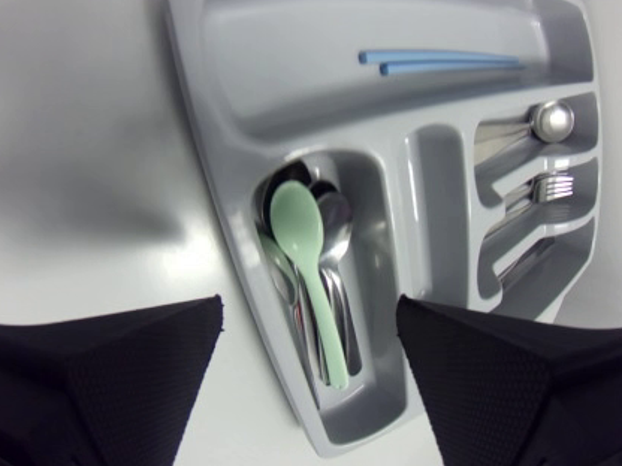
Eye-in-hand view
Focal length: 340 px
When point (139,60) and point (444,393) are compared by camera distance, the farther is point (139,60).
The estimated depth of point (491,151) from the camera is 229 mm.
Point (177,332) has a depth from the camera of 81 mm.
Of point (269,14) and point (370,344), the camera is closer to point (269,14).
From where the picture was taken, point (446,58) is about 188 mm away.
The segment joining point (370,344) and point (177,332) has a length of 154 mm.
